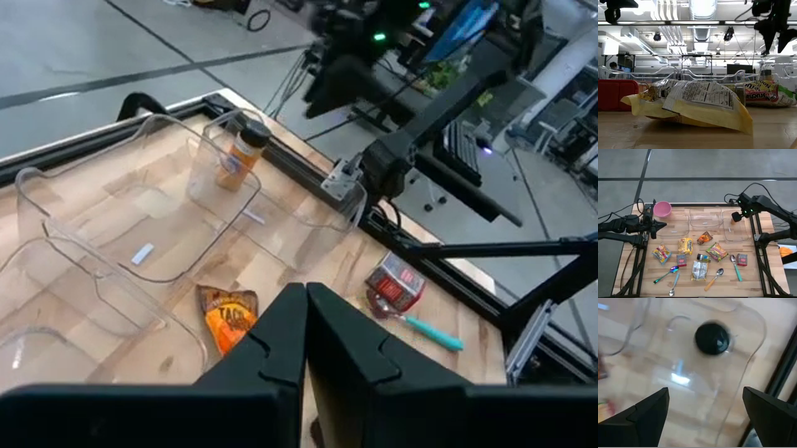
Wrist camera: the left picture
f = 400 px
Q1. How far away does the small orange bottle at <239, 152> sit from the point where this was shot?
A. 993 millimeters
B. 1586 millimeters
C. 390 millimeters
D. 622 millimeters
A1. D

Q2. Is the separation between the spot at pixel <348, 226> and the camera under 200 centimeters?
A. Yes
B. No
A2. A

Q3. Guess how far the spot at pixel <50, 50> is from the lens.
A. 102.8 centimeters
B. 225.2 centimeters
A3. B

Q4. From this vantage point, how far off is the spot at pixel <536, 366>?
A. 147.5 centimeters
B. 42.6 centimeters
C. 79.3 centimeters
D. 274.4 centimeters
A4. C

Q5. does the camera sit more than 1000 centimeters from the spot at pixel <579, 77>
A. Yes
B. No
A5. B

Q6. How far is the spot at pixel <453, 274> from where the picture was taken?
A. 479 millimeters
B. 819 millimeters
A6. B

